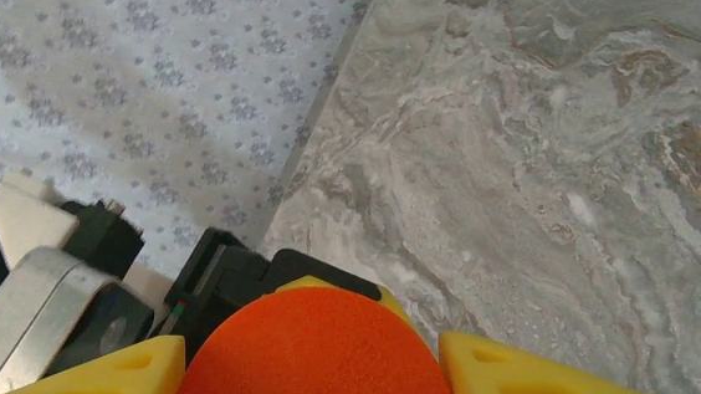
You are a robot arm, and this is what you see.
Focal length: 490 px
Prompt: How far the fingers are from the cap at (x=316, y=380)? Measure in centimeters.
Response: 1.0 centimeters

